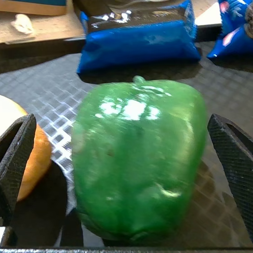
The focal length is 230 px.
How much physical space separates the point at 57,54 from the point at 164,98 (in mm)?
190

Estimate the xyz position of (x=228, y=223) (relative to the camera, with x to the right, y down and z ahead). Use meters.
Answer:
(0.066, 0.062, 0.155)

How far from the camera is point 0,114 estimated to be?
0.14 m

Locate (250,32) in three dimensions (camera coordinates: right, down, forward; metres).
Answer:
(0.112, -0.086, 0.219)

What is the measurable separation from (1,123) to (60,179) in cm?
6.4

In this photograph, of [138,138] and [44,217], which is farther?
[44,217]

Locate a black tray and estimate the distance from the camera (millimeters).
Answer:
(248, 95), 214 millimeters

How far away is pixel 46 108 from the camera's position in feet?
0.71

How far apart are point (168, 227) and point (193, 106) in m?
0.06

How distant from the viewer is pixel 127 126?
0.11 metres

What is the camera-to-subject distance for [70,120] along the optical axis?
0.21m

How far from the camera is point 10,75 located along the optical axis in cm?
24.3

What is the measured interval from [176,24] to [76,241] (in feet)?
0.64

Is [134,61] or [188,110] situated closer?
[188,110]

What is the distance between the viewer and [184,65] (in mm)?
238

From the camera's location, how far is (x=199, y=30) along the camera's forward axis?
0.25m

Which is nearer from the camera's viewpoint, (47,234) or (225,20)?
(47,234)

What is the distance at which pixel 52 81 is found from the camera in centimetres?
23.7
